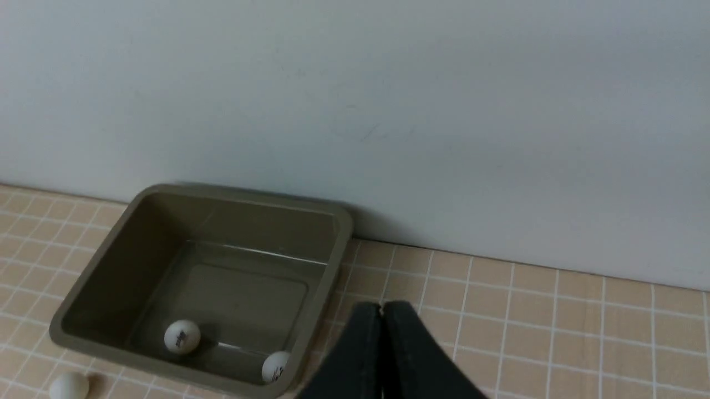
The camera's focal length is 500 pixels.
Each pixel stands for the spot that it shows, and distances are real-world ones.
Operator: Let me check the distance from pixel <427, 353> to pixel <248, 334>. Tell me briefly.
Robot: 55.1 cm
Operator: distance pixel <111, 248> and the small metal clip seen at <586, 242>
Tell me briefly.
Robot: I can't spot any small metal clip.
Operator: Find out if the box seen at <332, 260> is farther than 70 cm from the camera
(yes/no)
Robot: No
